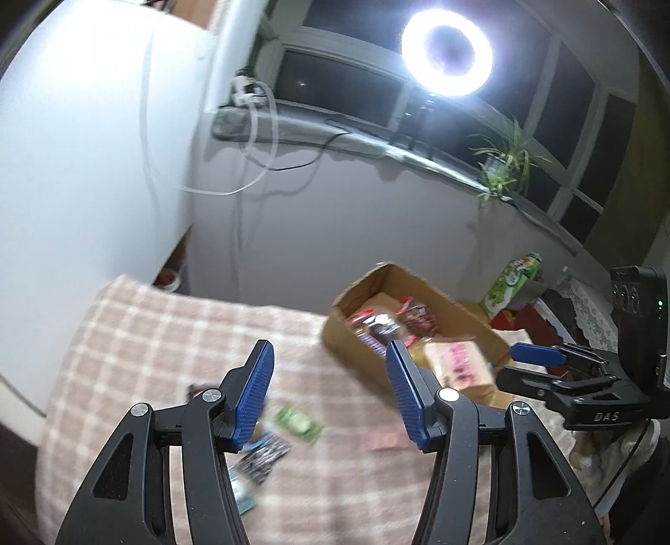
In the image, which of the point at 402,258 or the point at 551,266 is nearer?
the point at 402,258

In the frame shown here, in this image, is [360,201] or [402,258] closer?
[360,201]

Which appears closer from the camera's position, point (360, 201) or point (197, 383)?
point (197, 383)

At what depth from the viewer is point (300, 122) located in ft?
1.686

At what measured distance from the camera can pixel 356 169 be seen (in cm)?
59.8

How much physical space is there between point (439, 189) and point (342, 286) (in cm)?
42.3

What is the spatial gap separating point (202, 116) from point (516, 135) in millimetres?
906

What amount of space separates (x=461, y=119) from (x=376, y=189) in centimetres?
101.8

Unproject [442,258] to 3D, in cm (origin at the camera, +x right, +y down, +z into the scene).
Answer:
(37.0, -6.9, 79.0)

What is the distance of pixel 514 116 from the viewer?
3.532ft

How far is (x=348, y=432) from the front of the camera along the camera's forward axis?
0.235 metres

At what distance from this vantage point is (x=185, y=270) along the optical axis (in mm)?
721

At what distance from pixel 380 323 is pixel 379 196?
1.410 ft

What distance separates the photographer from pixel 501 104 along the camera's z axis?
3.390ft

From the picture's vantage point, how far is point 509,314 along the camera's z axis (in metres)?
0.805

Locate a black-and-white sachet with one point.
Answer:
[262, 459]

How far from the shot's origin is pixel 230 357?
26.4cm

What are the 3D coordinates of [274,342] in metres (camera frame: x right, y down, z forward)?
(-0.067, 0.076, 0.298)
